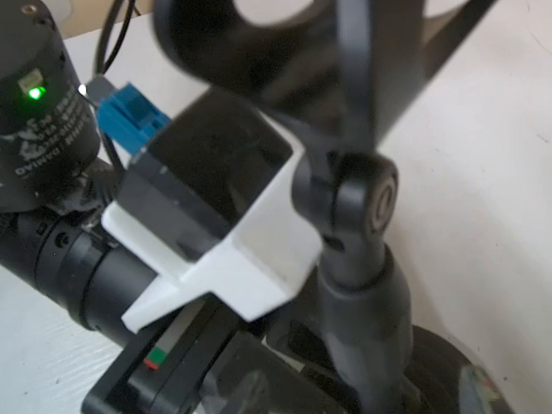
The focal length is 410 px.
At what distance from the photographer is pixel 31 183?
0.17 m

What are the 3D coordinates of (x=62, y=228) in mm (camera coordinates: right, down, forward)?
(-83, 7, 188)

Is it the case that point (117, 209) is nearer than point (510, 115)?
Yes

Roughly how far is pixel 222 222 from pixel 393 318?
0.156 ft

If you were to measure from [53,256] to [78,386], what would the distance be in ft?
0.42

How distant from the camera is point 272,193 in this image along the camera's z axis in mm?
102

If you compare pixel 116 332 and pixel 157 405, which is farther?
pixel 116 332

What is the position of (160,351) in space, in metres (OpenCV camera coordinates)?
(-0.038, 0.045, 0.158)

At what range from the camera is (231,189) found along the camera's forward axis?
101 millimetres

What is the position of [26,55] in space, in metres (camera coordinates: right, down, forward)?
(-0.079, -0.047, 0.147)

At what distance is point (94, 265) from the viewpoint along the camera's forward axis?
0.588 ft

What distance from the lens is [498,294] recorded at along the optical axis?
0.23 m

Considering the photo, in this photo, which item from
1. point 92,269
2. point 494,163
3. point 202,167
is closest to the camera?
point 202,167

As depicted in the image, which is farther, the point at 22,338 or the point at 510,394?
the point at 22,338

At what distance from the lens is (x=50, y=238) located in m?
0.19

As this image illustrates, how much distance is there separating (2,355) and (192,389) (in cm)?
21.9

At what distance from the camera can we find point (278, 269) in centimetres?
9.9

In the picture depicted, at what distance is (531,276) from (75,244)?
242 millimetres

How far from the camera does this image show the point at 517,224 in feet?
0.83

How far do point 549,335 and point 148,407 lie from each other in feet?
0.66

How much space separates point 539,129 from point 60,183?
0.32 meters

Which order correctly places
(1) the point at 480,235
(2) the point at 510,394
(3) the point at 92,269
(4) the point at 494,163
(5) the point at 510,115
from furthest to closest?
(5) the point at 510,115
(4) the point at 494,163
(1) the point at 480,235
(2) the point at 510,394
(3) the point at 92,269

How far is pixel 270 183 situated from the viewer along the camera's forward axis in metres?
0.10
